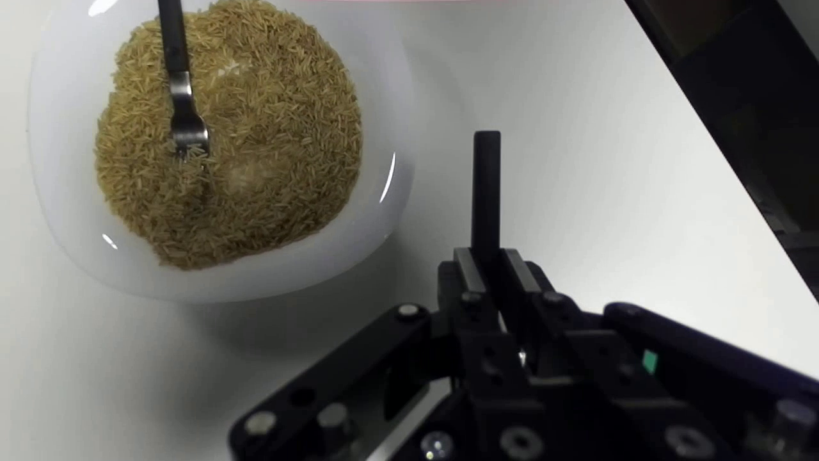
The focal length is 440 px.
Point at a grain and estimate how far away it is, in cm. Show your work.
Pixel: (220, 207)
Edges: (96, 168), (355, 94)
Apparent size = √((355 - 96)² + (168 - 94)²) = 269 px
Real size ≈ 15.7 cm
Depth = focal length · real size / apparent size = 440 · 15.7 / 269 = 25.7 cm
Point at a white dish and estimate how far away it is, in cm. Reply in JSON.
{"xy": [89, 27], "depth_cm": 26.0}
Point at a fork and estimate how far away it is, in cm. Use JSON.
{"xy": [189, 129], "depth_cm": 26.8}
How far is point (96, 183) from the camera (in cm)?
25.1
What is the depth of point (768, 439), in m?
0.09
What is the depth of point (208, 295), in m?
0.23
